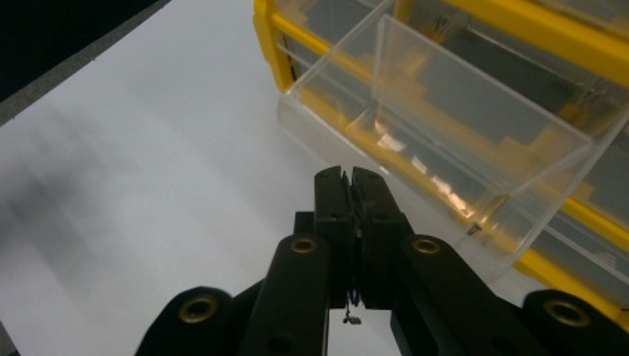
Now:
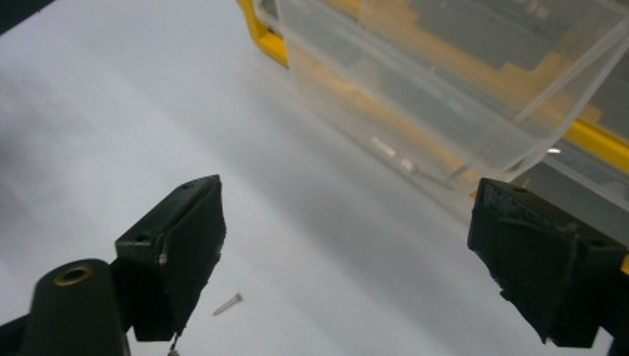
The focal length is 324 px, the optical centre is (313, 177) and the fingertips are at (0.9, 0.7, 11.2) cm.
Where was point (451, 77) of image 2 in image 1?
[455, 146]
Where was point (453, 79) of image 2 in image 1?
[457, 148]
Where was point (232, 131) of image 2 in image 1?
[258, 175]
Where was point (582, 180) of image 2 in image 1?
[577, 247]
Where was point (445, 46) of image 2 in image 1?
[449, 119]
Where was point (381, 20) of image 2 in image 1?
[392, 92]
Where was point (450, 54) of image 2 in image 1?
[453, 126]
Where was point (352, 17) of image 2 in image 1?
[366, 86]
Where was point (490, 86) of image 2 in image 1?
[489, 158]
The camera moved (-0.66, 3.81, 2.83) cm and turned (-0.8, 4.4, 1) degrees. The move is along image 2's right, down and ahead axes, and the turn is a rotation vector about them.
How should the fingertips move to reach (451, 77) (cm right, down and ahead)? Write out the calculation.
Same point in image 1: (455, 146)
Lens distortion: small
With the camera's turn undone = (455, 146) rotated by (0.8, -4.4, -1) degrees = (426, 140)
Shift in y = 140 - 77 = 63 px
Pixels from centre = 140 - 177 = -37 px
Depth = (focal length × move down - pixels from centre × move ahead) / shift = (324 × 3.81 - (-37) × 2.83) / 63 = (1234.44 - (-104.71)) / 63 = 1339.15 / 63 = 21.3 cm
Right of the camera = (x - centre x) × depth / focal length = (451 - 313) × 21.3 / 324 = 9.1 cm
Down from the camera = (y - centre y) × depth / focal length = (77 - 177) × 21.3 / 324 = -6.6 cm
Offset = (right, down, depth) - fingertips = (9.1, -6.6, 21.3) - (0.9, 0.7, 11.2) = (8.2, -7.3, 10.1) cm
Would the fingertips close on that exact spot? no
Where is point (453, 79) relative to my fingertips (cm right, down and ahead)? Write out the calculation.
Same point in image 1: (457, 148)
Lens distortion: small
With the camera's turn undone = (457, 148) rotated by (0.8, -4.4, -1) degrees = (428, 142)
Shift in y = 142 - 79 = 63 px
Pixels from centre = 142 - 177 = -35 px
Depth = (focal length × move down - pixels from centre × move ahead) / shift = (324 × 3.81 - (-35) × 2.83) / 63 = (1234.44 - (-99.05)) / 63 = 1333.49 / 63 = 21.2 cm
Right of the camera = (x - centre x) × depth / focal length = (453 - 313) × 21.2 / 324 = 9.2 cm
Down from the camera = (y - centre y) × depth / focal length = (79 - 177) × 21.2 / 324 = -6.4 cm
Offset = (right, down, depth) - fingertips = (9.2, -6.4, 21.2) - (0.9, 0.7, 11.2) = (8.3, -7.1, 10.0) cm
Would the fingertips close on that exact spot? no
